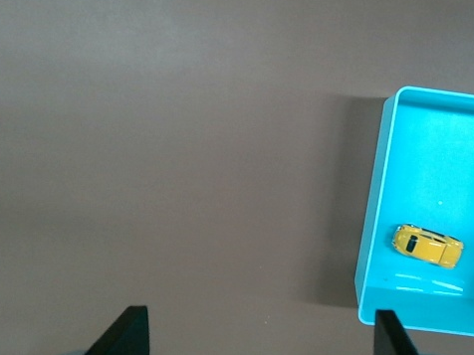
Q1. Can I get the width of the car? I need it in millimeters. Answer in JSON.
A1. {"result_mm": 44}

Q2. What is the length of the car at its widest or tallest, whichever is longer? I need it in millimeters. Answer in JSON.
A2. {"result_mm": 104}

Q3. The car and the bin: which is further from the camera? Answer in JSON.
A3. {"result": "car"}

